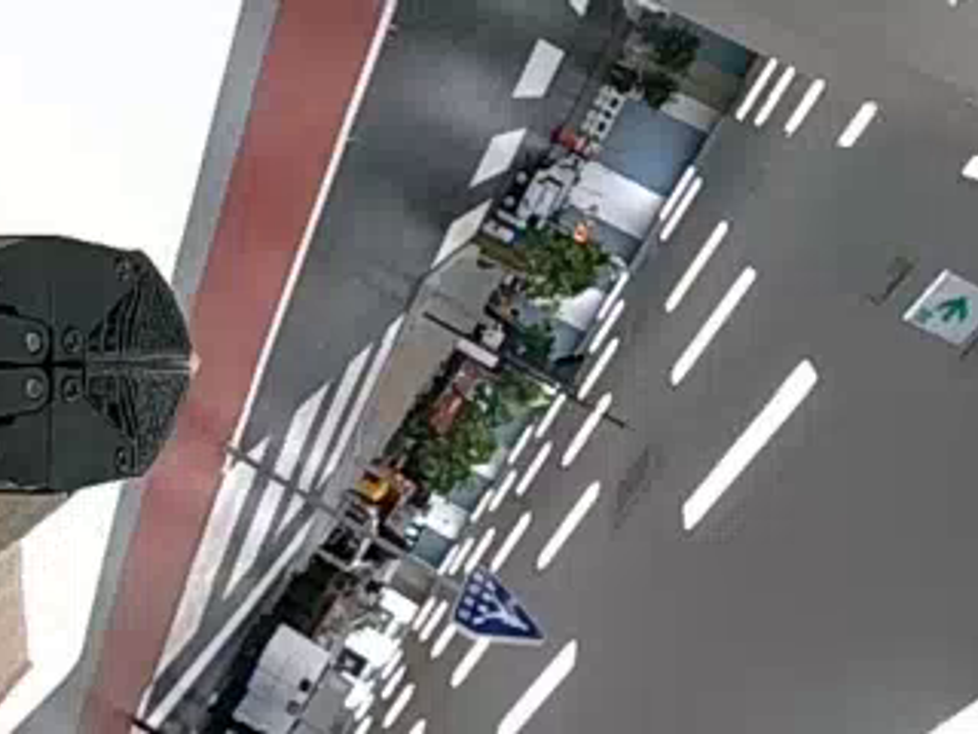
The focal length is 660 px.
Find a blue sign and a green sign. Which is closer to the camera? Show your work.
Blue sign: at (499, 607), depth: about 349.2 cm
Green sign: at (952, 307), depth: about 249.4 cm
Compare the depths: 249.4 < 349.2
Answer: green sign
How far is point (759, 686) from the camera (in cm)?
271.1
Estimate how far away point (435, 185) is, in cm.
517.3
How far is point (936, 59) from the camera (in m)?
1.533
